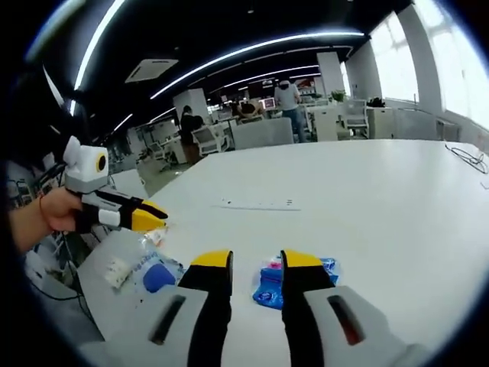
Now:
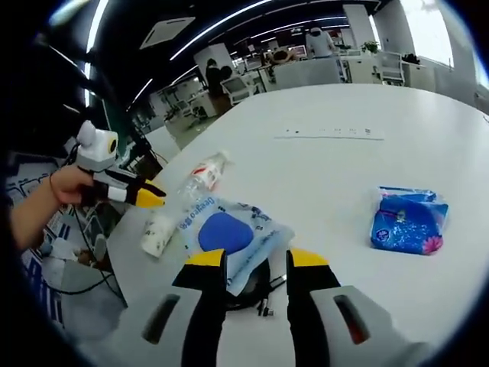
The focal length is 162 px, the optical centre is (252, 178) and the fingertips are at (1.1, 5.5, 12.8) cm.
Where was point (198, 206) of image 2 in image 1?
[146, 256]
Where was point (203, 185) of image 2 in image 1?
[151, 241]
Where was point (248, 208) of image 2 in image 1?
[177, 263]
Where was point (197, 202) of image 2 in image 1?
[145, 253]
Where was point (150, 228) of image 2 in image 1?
[111, 266]
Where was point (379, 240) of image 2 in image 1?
[260, 299]
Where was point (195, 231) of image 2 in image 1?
[142, 274]
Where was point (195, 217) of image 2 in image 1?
[143, 264]
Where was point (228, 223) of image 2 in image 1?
[163, 273]
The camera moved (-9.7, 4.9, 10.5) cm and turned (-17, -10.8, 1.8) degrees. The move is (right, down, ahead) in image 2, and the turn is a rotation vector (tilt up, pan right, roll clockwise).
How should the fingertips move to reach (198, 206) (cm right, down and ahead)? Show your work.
Same point in image 1: (146, 256)
Lens distortion: too large to triangulate
Depth ≈ 31.2 cm
Right of the camera ≈ -11.0 cm
Down from the camera ≈ 5.6 cm
From the fingertips = (right, down, depth) - fingertips = (-11.0, 5.6, 31.2) - (1.1, 5.5, 12.8) = (-12.1, 0.1, 18.4) cm
Between the fingers? no
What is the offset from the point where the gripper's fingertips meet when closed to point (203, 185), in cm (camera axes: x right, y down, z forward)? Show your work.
Same point in image 1: (151, 241)
Lens distortion: too large to triangulate
Depth ≈ 33.8 cm
Right of the camera ≈ -10.6 cm
Down from the camera ≈ 1.5 cm
From the fingertips = (right, down, depth) - fingertips = (-10.6, 1.5, 33.8) - (1.1, 5.5, 12.8) = (-11.7, -4.0, 21.0) cm
Between the fingers? no
